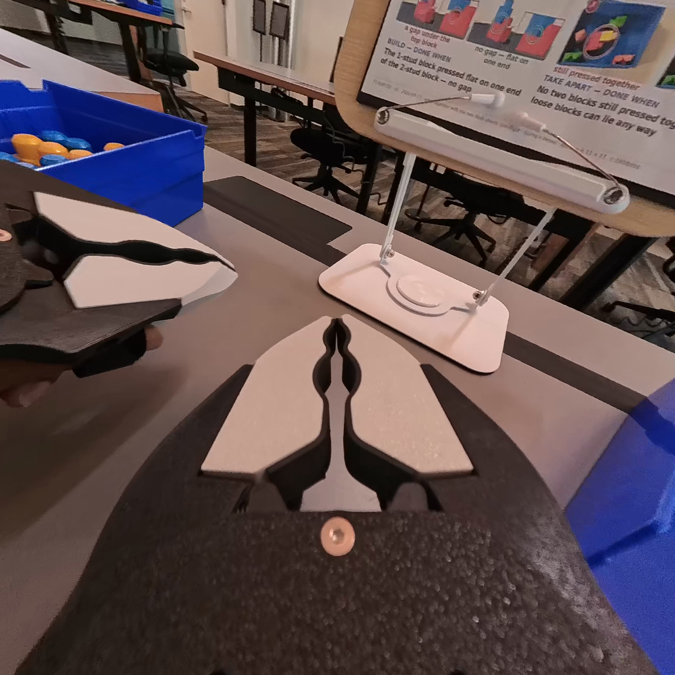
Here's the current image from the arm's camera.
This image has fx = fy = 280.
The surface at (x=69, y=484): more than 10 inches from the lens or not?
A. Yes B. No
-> B
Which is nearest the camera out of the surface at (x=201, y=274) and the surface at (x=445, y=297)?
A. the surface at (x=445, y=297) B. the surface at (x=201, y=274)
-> B
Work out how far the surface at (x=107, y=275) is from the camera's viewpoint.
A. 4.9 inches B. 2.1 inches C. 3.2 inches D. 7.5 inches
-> A
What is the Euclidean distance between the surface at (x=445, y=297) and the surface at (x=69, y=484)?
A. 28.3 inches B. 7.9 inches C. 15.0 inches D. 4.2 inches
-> C
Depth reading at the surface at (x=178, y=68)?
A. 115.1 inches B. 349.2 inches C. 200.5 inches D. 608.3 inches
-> A
